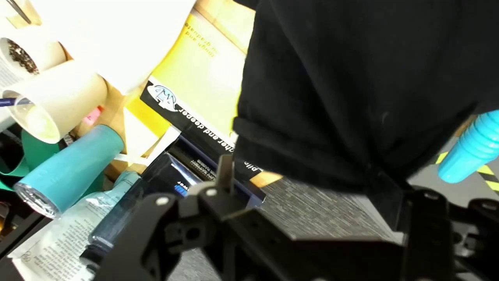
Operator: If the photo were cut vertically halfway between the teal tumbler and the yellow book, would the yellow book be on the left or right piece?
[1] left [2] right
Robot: 2
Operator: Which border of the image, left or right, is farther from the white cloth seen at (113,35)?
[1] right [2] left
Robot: 1
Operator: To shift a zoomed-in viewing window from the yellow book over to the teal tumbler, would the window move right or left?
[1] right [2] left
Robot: 2
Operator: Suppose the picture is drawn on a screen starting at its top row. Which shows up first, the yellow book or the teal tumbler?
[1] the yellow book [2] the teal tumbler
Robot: 1
